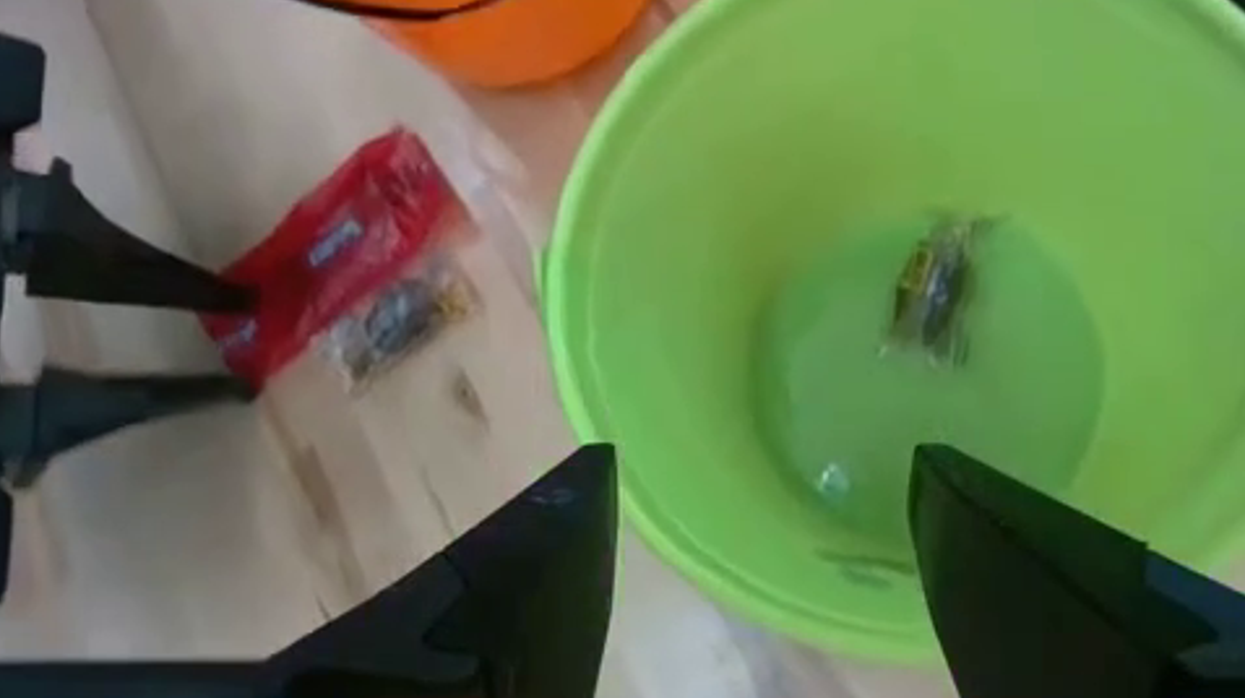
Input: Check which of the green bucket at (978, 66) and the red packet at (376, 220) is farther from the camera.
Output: the red packet
